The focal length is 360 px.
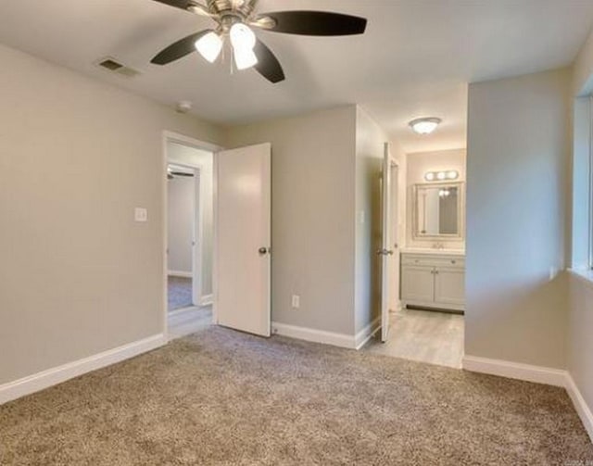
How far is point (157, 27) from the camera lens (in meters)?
2.09

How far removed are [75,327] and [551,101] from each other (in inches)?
153

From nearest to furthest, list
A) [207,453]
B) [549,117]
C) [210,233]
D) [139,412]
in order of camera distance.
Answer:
[207,453]
[139,412]
[549,117]
[210,233]

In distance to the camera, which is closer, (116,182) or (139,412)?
(139,412)

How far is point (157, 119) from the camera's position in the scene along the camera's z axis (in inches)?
132

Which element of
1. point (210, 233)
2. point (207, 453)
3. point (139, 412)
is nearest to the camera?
point (207, 453)

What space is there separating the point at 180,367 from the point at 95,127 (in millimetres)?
2014

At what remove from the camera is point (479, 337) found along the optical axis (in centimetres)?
287

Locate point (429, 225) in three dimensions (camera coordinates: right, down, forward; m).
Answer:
(1.99, -0.11, 5.41)

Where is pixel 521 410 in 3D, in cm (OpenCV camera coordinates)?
(140, 111, 227)

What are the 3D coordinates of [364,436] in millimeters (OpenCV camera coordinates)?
(371, 1112, 1977)

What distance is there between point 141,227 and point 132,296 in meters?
0.61

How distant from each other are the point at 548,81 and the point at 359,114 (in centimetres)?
147

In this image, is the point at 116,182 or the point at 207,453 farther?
the point at 116,182

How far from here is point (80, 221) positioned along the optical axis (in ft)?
8.97

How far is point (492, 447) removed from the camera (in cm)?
190

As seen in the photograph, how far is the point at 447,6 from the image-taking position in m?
1.86

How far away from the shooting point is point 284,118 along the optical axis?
12.3 ft

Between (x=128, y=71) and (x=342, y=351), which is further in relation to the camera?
(x=342, y=351)

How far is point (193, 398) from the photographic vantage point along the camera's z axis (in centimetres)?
240

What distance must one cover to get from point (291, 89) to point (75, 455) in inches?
110

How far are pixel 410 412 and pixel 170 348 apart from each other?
85.2 inches

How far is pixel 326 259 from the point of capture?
3523 millimetres
